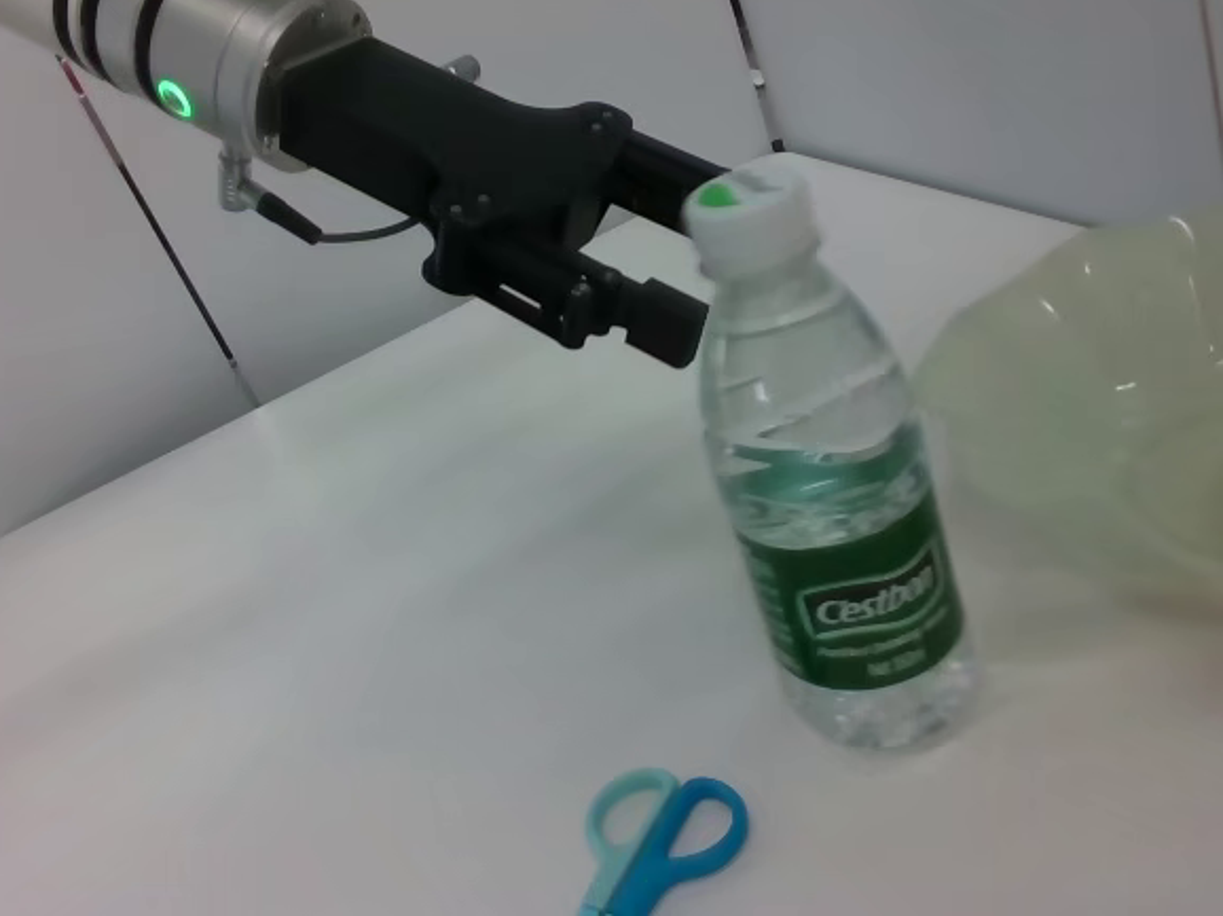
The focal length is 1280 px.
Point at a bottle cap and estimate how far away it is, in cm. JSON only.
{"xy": [750, 218], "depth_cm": 32.0}
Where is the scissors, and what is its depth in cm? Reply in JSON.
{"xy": [637, 868], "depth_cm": 38.0}
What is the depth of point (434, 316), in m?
0.887
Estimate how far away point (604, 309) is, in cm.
38.1
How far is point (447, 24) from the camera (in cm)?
80.1
